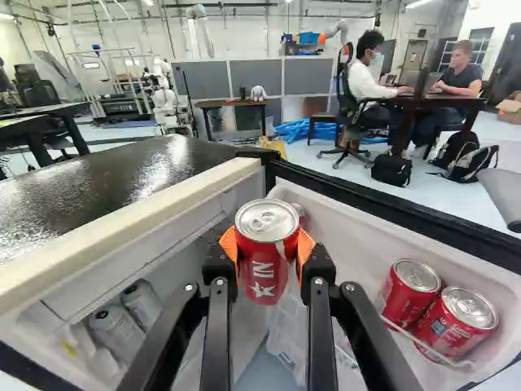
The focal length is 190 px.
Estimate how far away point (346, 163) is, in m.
2.469
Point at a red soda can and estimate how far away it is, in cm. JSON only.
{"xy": [266, 223], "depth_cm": 16.6}
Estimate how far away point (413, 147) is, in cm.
263.5
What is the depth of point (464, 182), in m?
2.030
